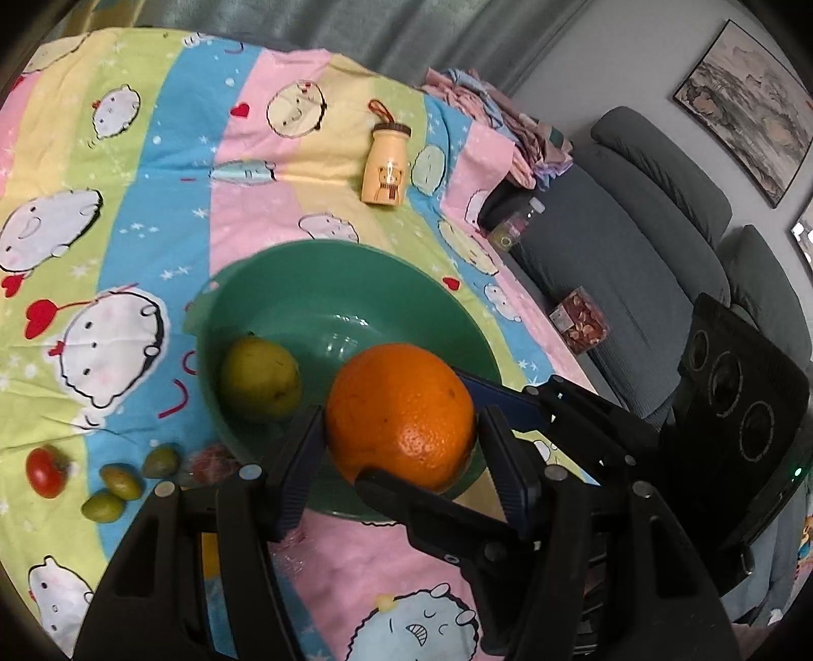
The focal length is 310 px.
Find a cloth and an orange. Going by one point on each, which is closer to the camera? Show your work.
Cloth: at (227, 175), depth ~ 35.3 cm
Orange: at (399, 412), depth ~ 10.4 cm
Comparison: 10.4 < 35.3
Closer: orange
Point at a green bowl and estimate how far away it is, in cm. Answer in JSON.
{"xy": [325, 299], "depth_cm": 26.6}
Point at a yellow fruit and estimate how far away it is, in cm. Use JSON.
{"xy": [260, 384], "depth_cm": 17.1}
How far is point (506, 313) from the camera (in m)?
0.51
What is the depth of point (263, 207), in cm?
33.5
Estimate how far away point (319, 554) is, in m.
0.16
